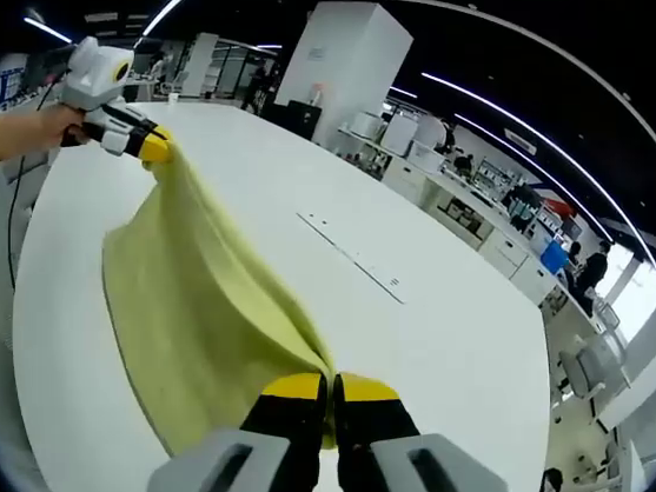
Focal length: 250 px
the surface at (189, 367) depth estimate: 0.174 m
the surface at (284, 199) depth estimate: 0.570 m
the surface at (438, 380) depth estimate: 0.295 m
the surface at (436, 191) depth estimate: 2.495 m
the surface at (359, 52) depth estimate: 2.145 m
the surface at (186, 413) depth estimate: 0.156 m
